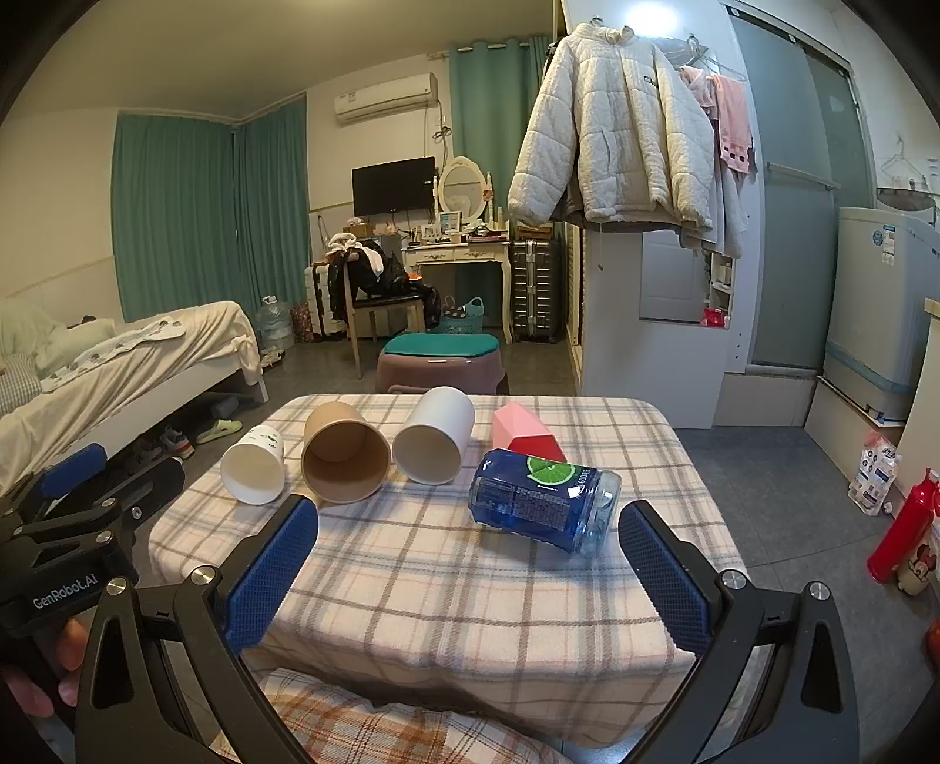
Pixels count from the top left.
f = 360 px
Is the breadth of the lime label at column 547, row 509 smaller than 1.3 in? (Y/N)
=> N
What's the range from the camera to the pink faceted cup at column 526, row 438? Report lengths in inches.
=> 12.5 in
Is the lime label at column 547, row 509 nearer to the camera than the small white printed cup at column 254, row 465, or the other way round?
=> the lime label
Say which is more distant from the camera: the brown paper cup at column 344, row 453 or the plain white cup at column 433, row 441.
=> the brown paper cup
